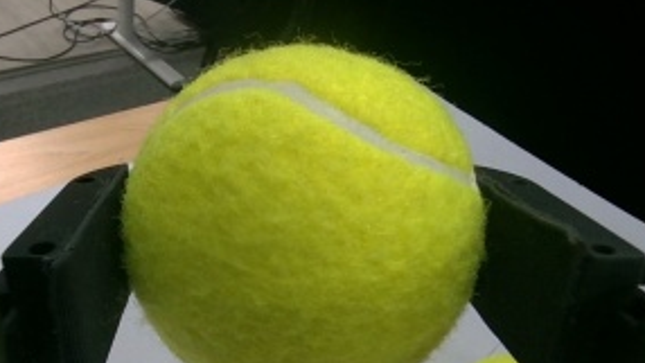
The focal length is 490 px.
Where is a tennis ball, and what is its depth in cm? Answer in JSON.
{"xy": [301, 210], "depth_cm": 7.7}
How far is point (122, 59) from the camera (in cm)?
196.7
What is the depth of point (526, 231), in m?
0.09
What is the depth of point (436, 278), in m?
0.08
